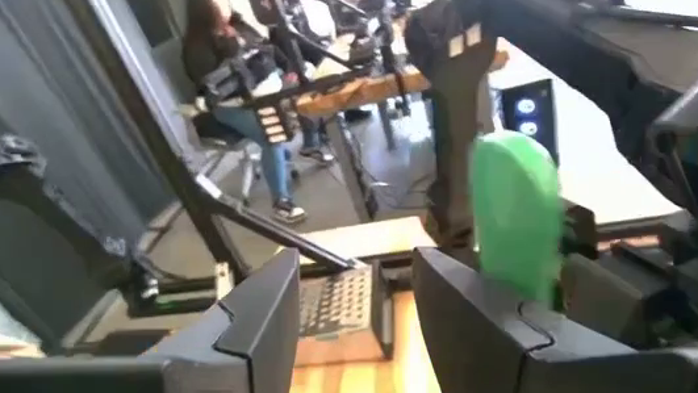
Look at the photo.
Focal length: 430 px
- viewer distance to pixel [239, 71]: 1.74 metres.
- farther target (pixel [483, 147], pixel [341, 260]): Pixel [341, 260].
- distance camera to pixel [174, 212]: 3.20 metres.
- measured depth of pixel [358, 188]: 1.88 metres.
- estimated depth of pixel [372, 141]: 3.01 metres.
